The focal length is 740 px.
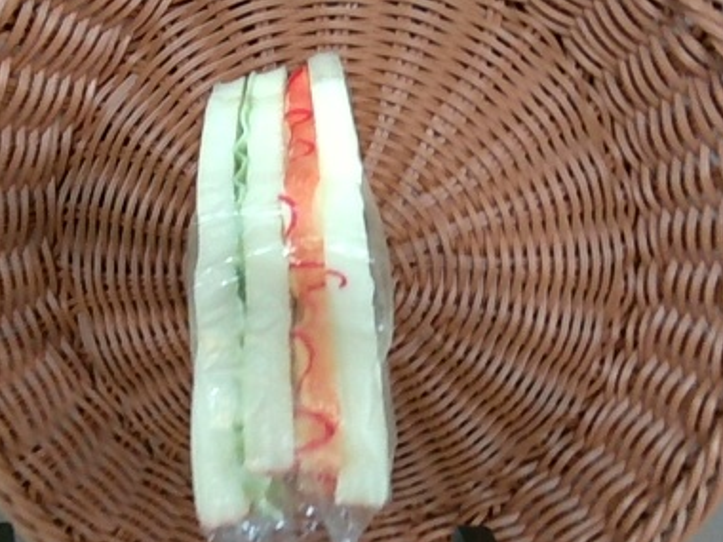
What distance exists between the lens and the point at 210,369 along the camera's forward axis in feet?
0.613

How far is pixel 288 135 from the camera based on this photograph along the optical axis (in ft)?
0.735

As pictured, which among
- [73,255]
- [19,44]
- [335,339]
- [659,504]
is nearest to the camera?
[335,339]

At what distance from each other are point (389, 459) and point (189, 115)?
14.8 cm

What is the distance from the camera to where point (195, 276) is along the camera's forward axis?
207mm

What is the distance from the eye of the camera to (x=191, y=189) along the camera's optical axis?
268 mm

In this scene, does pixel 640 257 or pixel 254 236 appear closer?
pixel 254 236

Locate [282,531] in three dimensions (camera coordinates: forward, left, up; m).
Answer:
(0.173, 0.019, -0.062)

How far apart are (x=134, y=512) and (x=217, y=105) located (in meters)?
0.158

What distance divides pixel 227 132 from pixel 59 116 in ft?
0.241

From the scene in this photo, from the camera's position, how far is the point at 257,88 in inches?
9.43

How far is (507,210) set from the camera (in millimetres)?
271

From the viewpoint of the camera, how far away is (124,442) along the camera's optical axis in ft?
0.950

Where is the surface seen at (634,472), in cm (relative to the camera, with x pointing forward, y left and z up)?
(26.7, -9.6, -7.1)

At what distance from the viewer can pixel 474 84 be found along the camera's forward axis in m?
0.265

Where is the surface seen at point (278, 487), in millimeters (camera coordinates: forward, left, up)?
(172, 20, -52)

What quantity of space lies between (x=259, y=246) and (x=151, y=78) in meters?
0.098

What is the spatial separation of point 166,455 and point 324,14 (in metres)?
0.182

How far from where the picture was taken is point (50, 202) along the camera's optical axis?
0.270 meters

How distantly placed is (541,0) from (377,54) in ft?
0.186

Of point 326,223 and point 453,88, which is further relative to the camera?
point 453,88

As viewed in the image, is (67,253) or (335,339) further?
(67,253)

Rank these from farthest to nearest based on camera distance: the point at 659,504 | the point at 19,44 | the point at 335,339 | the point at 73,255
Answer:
the point at 73,255 > the point at 659,504 > the point at 19,44 > the point at 335,339
